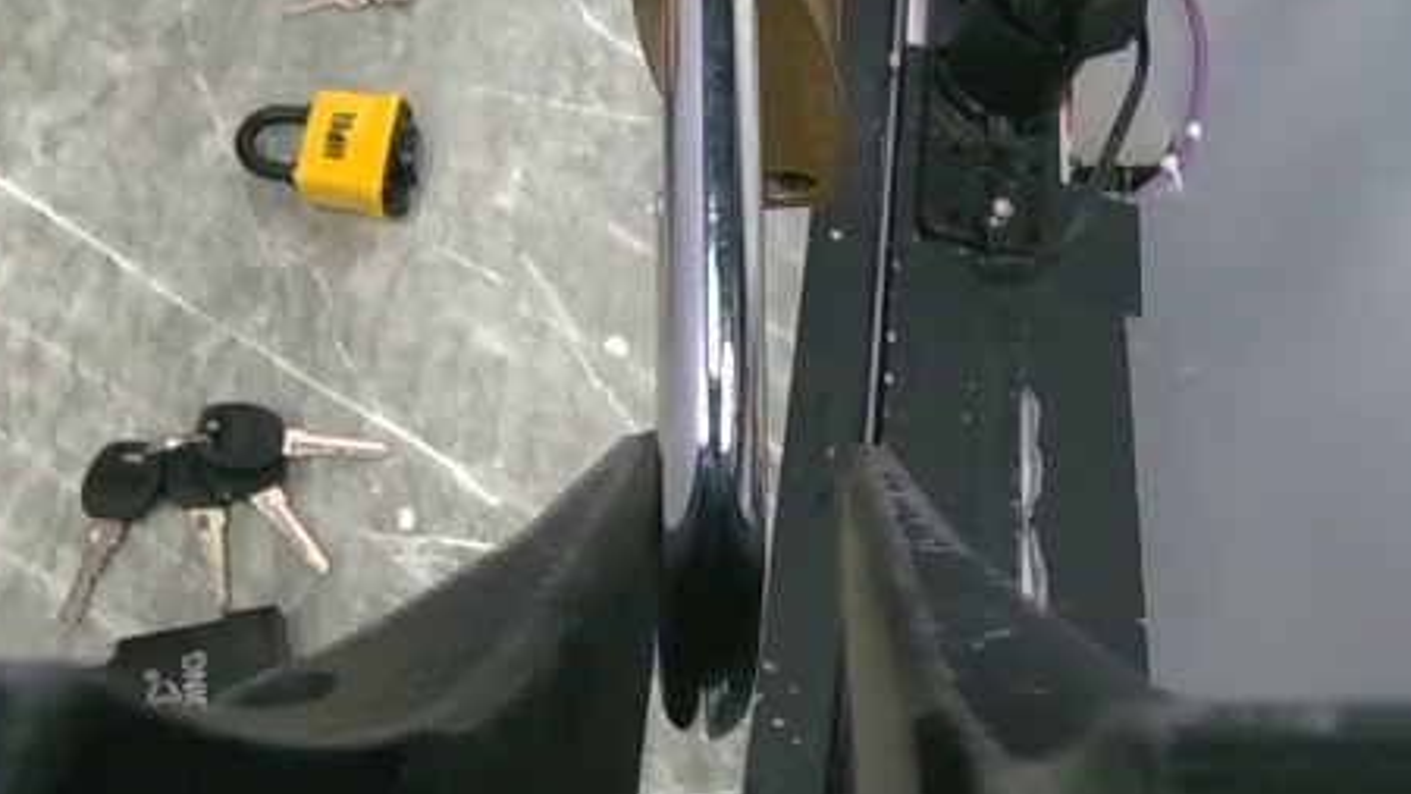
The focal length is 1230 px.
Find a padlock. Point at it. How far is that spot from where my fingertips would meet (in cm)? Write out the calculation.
Where the fingertips would meet: pixel (755, 471), depth: about 14.9 cm
Padlock: pixel (359, 158), depth: about 47.2 cm
Forward = object depth - fingertip depth = 47.2 - 14.9 = 32.3 cm
Right of the fingertips: about -16.6 cm
Down from the fingertips: about -8.2 cm
Total distance = sqrt(forward^2 + right^2 + down^2) = sqrt(32.3^2 + (-16.6)^2 + (-8.2)^2) = 37.2 cm
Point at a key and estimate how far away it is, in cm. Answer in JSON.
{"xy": [123, 481], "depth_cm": 41.0}
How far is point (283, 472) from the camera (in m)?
0.432
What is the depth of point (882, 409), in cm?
51.4
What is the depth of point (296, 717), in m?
0.069
